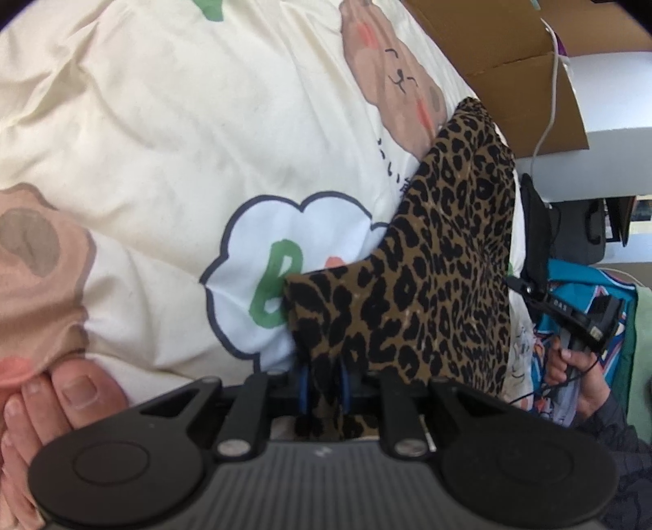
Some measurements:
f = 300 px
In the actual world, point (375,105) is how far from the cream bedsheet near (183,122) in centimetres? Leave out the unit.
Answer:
16.2
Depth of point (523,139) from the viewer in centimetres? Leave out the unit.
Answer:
48.3
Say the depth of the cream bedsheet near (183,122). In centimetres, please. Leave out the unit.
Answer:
11.8
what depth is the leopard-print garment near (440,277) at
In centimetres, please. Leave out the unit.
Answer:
23.7
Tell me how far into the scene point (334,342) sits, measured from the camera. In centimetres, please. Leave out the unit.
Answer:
15.1
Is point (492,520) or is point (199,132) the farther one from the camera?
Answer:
point (199,132)
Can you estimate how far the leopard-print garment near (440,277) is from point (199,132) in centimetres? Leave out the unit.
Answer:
20.6
